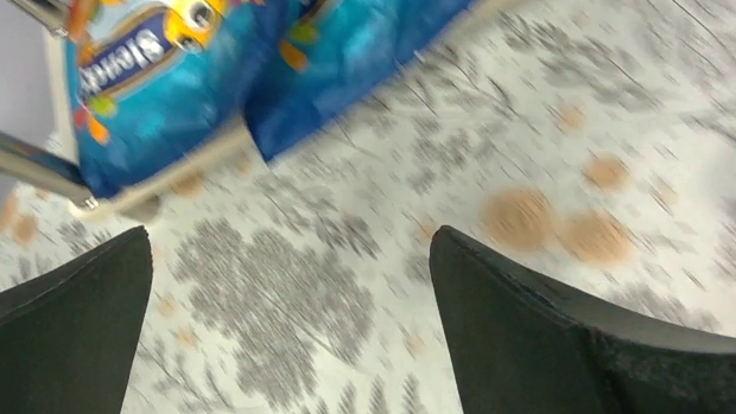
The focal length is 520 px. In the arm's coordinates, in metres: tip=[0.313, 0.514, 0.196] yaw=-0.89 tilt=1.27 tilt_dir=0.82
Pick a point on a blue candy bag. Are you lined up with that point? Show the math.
Blue candy bag: at (181, 4)
Where the gripper would land if lowered vertically: (414, 306)
Gap right in the image: about -0.093 m
Gap up in the image: about 0.158 m
Image right, in the arm's axes = (cos(yaw), sin(yaw)) = (cos(-0.89), sin(-0.89)) = (0.629, -0.777)
Image up, in the arm's axes = (-sin(yaw), cos(yaw)) = (0.777, 0.629)
Move = gap right * image right + gap up * image up = -0.093 * (0.629, -0.777) + 0.158 * (0.777, 0.629) = (0.064, 0.172) m
Target = tip + move = (0.313, 0.514) + (0.064, 0.172) = (0.377, 0.686) m
Length of the move = sqrt(0.064^2 + 0.172^2) = 0.184 m
Lined up (within 0.02 m)? 0.184 >= 0.02, so no
